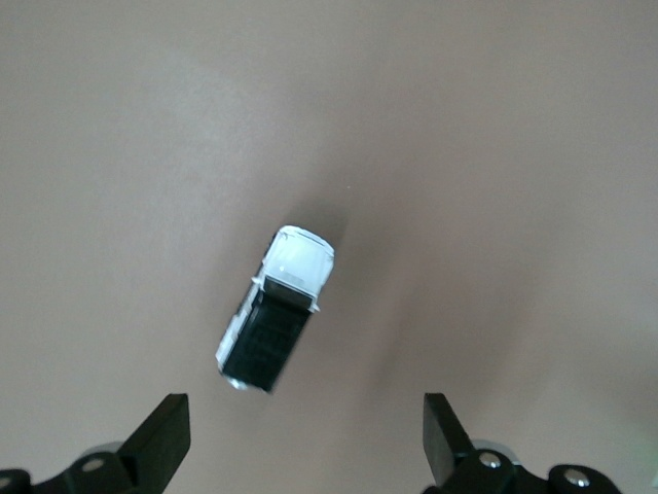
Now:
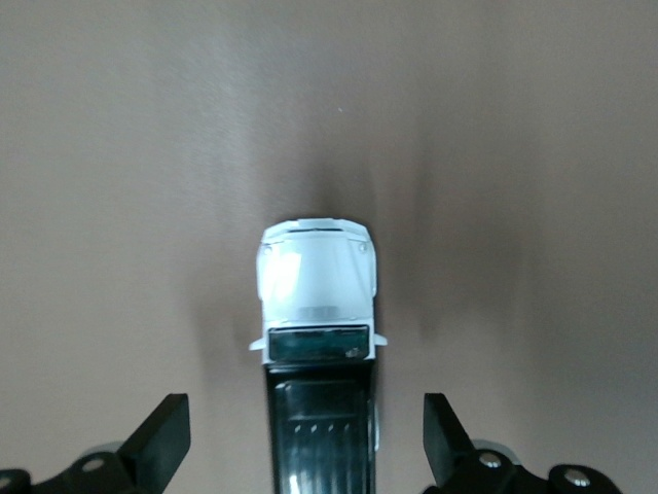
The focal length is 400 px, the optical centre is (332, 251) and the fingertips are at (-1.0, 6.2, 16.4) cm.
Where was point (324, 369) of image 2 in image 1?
[286, 306]
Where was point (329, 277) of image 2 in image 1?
[307, 264]
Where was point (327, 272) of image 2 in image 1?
[307, 261]
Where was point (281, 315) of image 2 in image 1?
[274, 271]
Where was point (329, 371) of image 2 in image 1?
[289, 306]
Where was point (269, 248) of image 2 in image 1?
[285, 236]
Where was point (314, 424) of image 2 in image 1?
[267, 331]
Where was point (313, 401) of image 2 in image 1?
[274, 318]
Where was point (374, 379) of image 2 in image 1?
[306, 324]
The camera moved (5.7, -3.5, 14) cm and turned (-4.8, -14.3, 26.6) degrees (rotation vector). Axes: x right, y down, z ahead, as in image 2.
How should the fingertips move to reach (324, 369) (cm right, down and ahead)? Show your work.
In image 1: (286, 306)
Lens distortion: small
Without the rotation = (286, 306) rotated by (4.8, 14.3, -26.6) degrees = (405, 265)
Shift in y = 265 − 369 = -104 px
Pixels from centre = 265 − 251 = 14 px
Depth = (focal length × move down − pixels from centre × move ahead) / shift = (400 × (-3.5) − 14 × 14) / (-104) = (-1400 − 196) / (-104) = -1596 / (-104) = 15.3 cm
Right of the camera = (x − centre x) × depth / focal length = (324 − 332) × 15.3 / 400 = -0.3 cm
Down from the camera = (y − centre y) × depth / focal length = (369 − 251) × 15.3 / 400 = 4.5 cm
Offset = (right, down, depth) − fingertips = (-0.3, 4.5, 15.3) − (-1.0, 6.2, 16.4) = (0.7, -1.7, -1.1) cm
Between the fingers? maybe
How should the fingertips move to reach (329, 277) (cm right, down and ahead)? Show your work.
In image 1: (307, 264)
Lens distortion: small
Without the rotation = (307, 264) rotated by (4.8, 14.3, -26.6) degrees = (405, 218)
Shift in x = 405 − 329 = 76 px
Pixels from centre = 405 − 332 = 73 px
Depth = (focal length × move right − pixels from centre × move ahead) / shift = (400 × 5.7 − 73 × 14) / 76 = (2280 − 1022) / 76 = 1258 / 76 = 16.6 cm
Right of the camera = (x − centre x) × depth / focal length = (329 − 332) × 16.6 / 400 = -0.1 cm
Down from the camera = (y − centre y) × depth / focal length = (277 − 251) × 16.6 / 400 = 1.1 cm
Offset = (right, down, depth) − fingertips = (-0.1, 1.1, 16.6) − (-1.0, 6.2, 16.4) = (0.9, -5.1, 0.2) cm
Between the fingers? no
